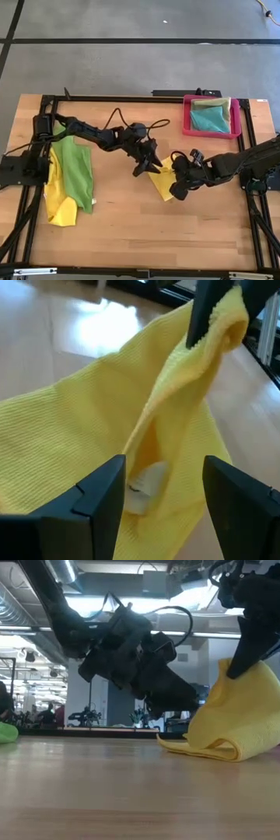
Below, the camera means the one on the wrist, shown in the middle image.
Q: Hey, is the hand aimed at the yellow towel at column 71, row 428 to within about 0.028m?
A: no
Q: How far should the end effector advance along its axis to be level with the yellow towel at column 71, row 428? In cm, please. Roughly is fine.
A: 8cm
